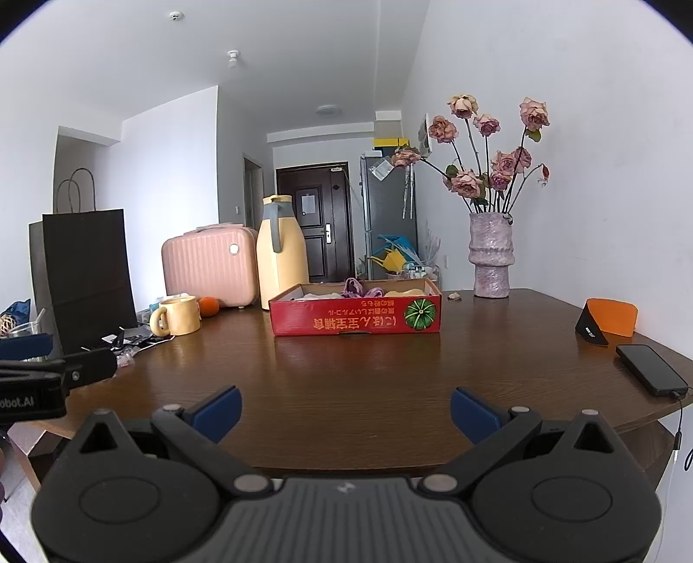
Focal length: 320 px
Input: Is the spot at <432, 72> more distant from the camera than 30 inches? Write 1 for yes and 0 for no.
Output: 1
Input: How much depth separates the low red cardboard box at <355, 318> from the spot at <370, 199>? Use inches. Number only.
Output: 107.3
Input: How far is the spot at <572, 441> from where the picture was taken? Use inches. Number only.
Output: 2.4
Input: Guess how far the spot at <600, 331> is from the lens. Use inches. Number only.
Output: 18.4
